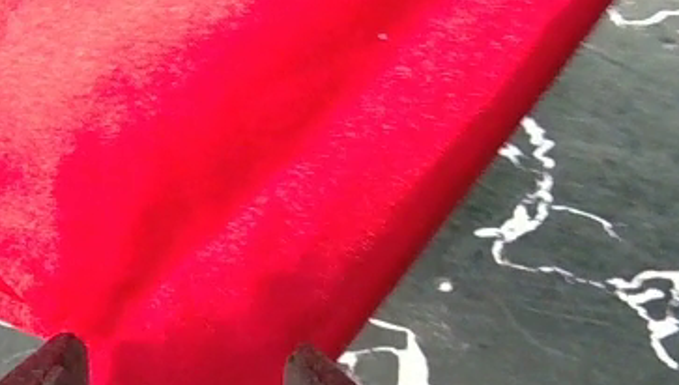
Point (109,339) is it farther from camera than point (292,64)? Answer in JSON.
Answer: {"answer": true}
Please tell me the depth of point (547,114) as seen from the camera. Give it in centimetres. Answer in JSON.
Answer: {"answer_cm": 16.3}
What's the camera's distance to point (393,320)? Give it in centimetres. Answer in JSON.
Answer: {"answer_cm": 18.2}
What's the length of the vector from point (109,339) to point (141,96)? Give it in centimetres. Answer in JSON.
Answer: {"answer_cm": 5.7}
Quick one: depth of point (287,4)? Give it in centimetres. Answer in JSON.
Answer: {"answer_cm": 15.0}
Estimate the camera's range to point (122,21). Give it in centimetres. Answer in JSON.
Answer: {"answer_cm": 15.3}
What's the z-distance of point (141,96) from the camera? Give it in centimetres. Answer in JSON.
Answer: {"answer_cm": 15.8}
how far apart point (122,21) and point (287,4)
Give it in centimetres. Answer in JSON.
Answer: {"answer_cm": 3.2}
